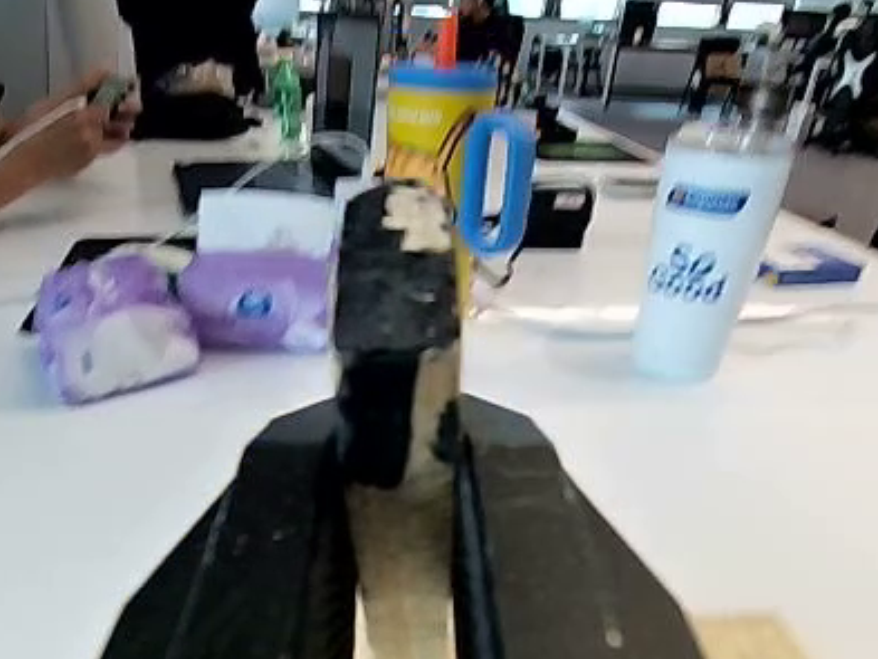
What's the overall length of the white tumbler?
189 mm.
